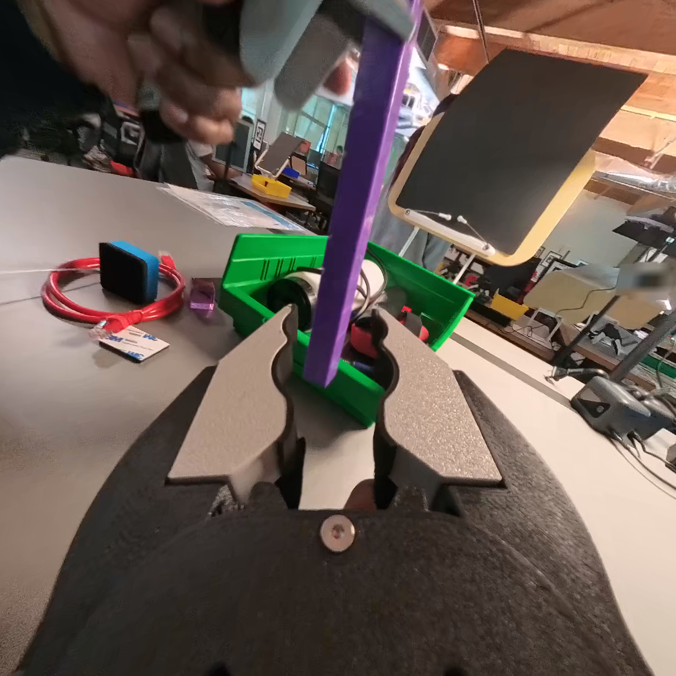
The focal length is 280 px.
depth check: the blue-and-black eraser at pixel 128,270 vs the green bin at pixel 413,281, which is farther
the green bin
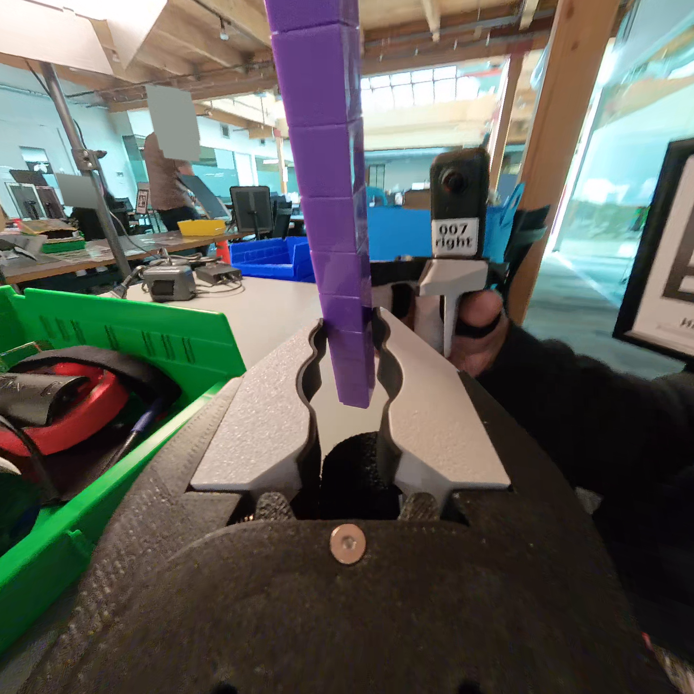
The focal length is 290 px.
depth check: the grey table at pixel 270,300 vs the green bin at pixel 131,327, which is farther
the grey table
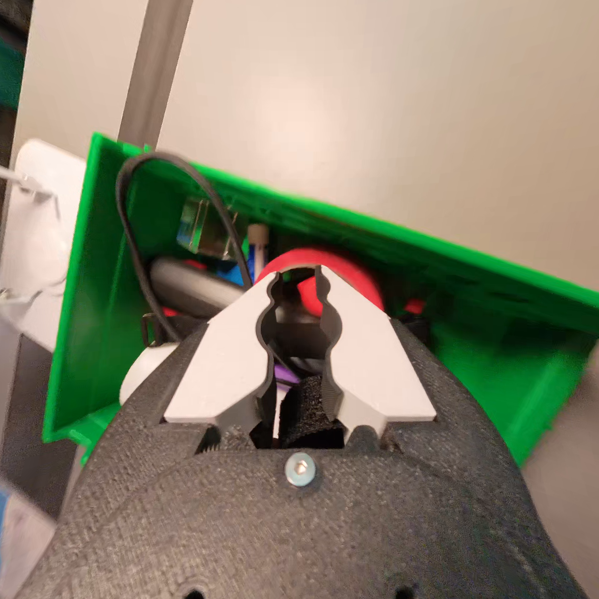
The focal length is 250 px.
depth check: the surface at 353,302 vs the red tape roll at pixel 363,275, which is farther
the red tape roll at pixel 363,275
